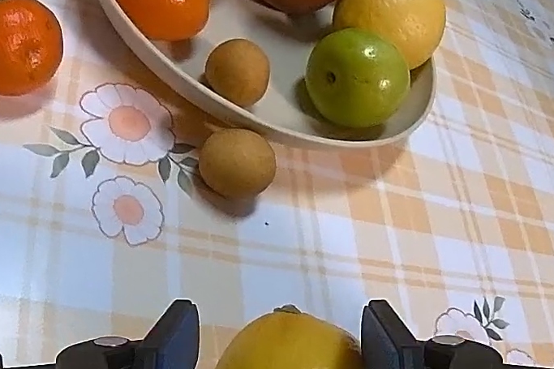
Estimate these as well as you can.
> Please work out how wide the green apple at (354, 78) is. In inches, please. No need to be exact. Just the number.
2
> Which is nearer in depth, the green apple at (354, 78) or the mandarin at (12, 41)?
mandarin
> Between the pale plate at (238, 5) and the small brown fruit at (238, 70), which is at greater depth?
pale plate
